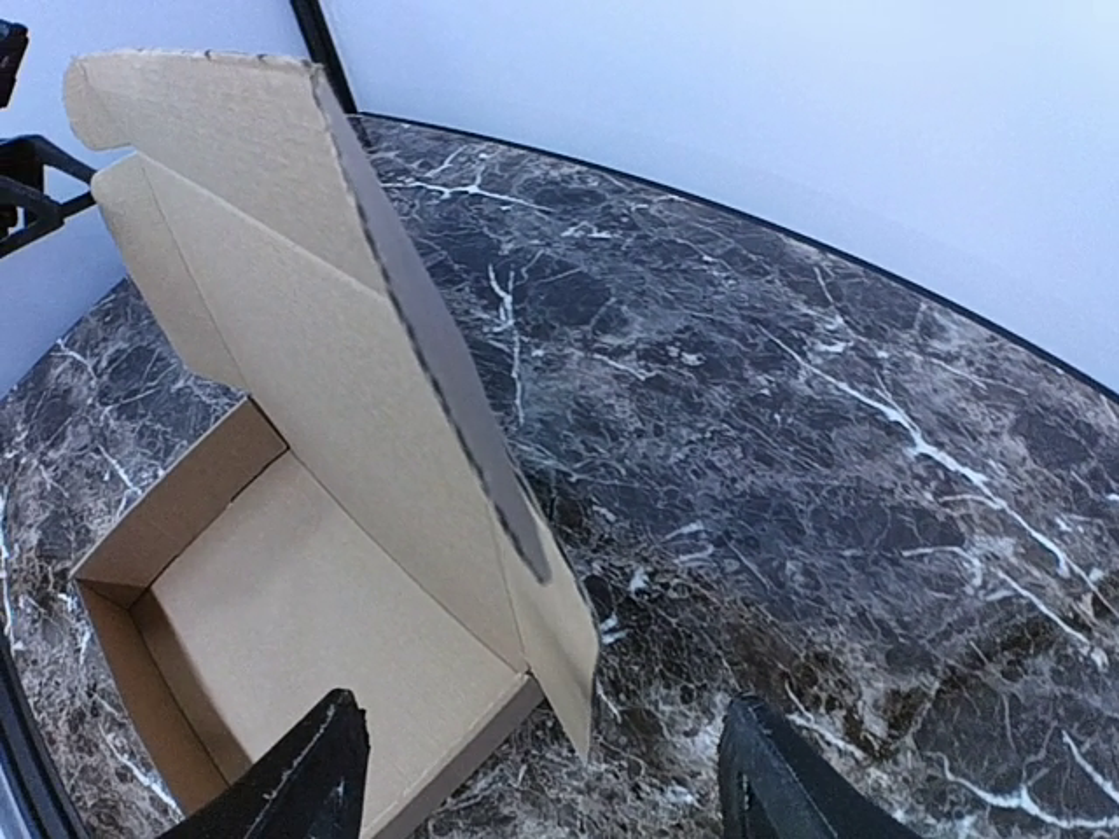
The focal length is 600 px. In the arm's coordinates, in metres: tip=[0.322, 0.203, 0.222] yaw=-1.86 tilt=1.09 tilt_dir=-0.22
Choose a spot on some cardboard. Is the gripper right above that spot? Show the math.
Cardboard: at (352, 537)
Going straight down, the gripper lands at: (602, 775)
Gap right in the image ≈ -0.151 m
Gap up in the image ≈ 0.142 m
Image right, in the arm's axes = (cos(yaw), sin(yaw)) = (cos(-1.86), sin(-1.86)) = (-0.285, -0.958)
Image up, in the arm's axes = (-sin(yaw), cos(yaw)) = (0.958, -0.285)
Move = gap right * image right + gap up * image up = -0.151 * (-0.285, -0.958) + 0.142 * (0.958, -0.285) = (0.179, 0.104) m
New position = tip + move = (0.322, 0.203) + (0.179, 0.104) = (0.501, 0.307) m
Length of the move = sqrt(0.179^2 + 0.104^2) = 0.207 m
Lined up (within 0.02 m)? 0.207 >= 0.02, so no
